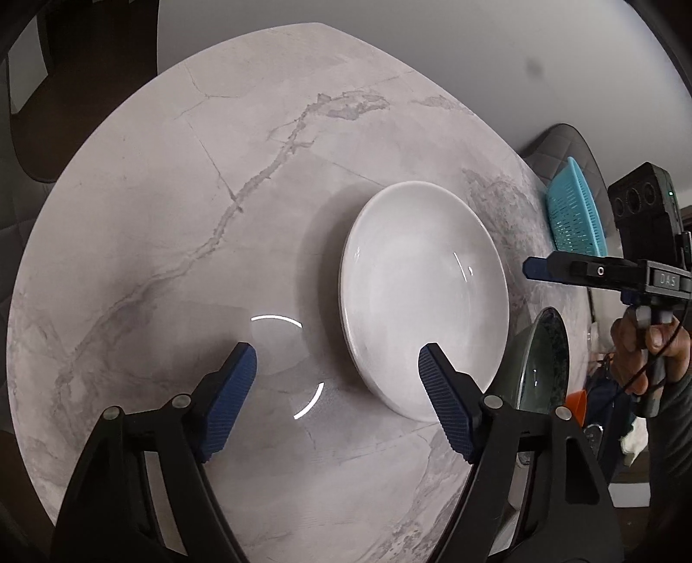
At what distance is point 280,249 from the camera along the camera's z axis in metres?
0.137

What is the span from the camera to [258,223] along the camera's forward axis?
134 millimetres

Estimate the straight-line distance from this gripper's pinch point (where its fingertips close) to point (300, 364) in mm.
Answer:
21

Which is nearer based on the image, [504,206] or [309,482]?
[309,482]

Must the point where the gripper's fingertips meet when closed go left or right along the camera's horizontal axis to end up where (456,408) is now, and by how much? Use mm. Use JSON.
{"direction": "right", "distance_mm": 38}

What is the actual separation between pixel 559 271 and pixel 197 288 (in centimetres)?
21.1

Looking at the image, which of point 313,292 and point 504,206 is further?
point 504,206

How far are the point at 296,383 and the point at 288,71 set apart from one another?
0.713 ft

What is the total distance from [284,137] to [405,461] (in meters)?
0.228

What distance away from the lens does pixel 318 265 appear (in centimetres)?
14.5

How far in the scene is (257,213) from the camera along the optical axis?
0.443ft

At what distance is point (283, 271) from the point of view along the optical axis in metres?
0.136

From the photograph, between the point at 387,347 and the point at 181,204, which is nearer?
the point at 181,204

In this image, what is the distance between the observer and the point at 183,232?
0.117 metres

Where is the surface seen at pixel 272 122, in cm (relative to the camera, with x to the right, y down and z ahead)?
(-4.2, -10.1, 14.6)

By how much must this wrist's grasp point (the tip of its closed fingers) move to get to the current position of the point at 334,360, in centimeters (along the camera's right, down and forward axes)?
(-0.1, 0.8, 1.0)

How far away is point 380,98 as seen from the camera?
0.192 meters

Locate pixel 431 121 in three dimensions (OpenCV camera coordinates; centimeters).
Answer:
(9.2, -15.5, 21.6)

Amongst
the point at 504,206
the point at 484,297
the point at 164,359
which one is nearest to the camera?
the point at 164,359

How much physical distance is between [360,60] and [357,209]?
0.173 meters

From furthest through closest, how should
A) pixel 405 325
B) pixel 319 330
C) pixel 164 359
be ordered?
pixel 405 325 > pixel 319 330 > pixel 164 359

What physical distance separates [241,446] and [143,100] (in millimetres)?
218

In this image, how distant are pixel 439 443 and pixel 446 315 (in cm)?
9.9

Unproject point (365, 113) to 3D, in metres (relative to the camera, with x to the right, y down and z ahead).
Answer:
(0.022, -0.131, 0.180)

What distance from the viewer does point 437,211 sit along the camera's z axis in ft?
0.571

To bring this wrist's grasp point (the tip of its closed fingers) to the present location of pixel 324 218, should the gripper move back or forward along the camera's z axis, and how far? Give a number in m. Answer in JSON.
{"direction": "forward", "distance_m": 0.021}

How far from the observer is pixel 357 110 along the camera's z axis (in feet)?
0.584
